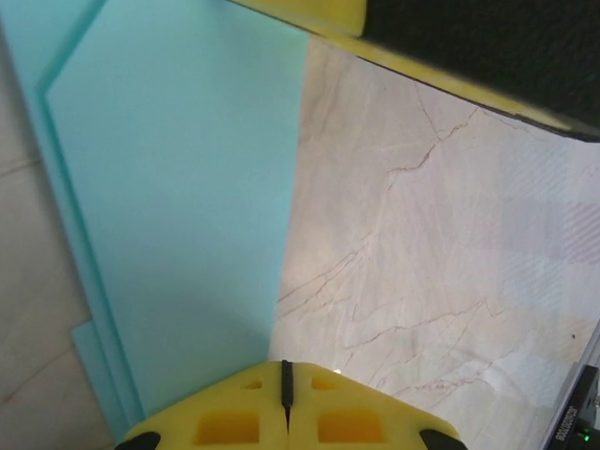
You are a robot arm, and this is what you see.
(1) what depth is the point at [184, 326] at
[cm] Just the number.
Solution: 7.6
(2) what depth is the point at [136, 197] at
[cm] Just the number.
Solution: 6.7
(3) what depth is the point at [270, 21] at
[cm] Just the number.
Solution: 8.2
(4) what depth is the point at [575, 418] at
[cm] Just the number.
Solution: 34.7
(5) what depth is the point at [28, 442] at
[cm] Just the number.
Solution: 5.9
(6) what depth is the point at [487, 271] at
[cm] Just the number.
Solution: 18.9
